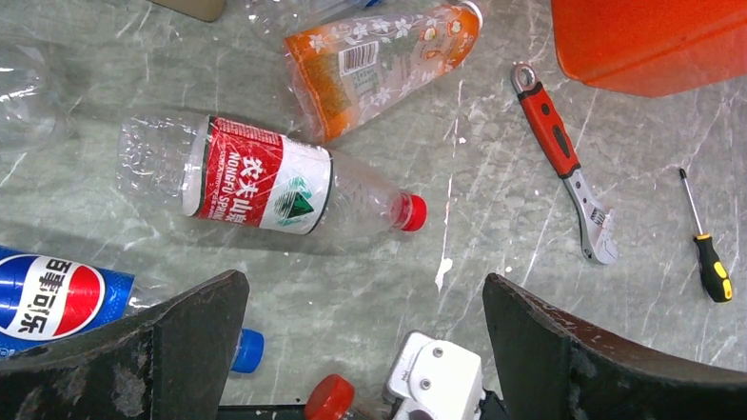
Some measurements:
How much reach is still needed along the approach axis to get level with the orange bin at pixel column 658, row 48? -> 31.5 cm.
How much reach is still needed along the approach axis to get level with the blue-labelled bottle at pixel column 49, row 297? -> 2.7 cm.
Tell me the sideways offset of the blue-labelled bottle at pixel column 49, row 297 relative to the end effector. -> Left by 17.1 cm.
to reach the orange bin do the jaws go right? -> Yes.
